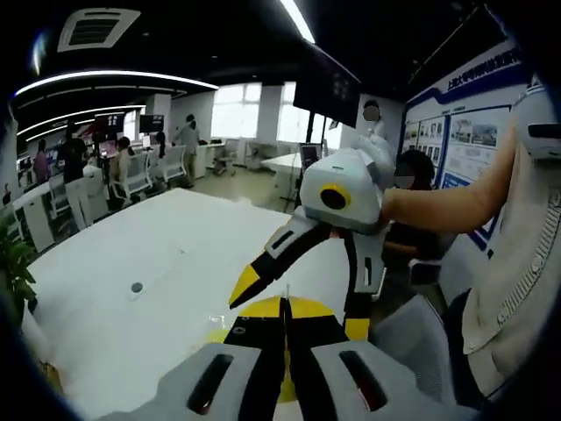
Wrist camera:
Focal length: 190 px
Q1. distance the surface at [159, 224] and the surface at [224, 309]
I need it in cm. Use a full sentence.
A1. The direct distance between the surface at [159, 224] and the surface at [224, 309] works out to 53.4 cm.

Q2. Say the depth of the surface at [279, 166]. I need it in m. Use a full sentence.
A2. The surface at [279, 166] appears at a camera distance of 2.271 m.

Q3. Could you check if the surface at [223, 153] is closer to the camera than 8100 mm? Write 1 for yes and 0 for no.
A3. 1

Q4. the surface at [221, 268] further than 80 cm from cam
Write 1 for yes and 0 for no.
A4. 0

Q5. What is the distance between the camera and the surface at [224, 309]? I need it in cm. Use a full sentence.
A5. From the lens, the surface at [224, 309] is about 38.8 cm away.

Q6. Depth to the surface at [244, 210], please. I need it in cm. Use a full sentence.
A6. The range from the camera to the surface at [244, 210] is 91.6 cm.

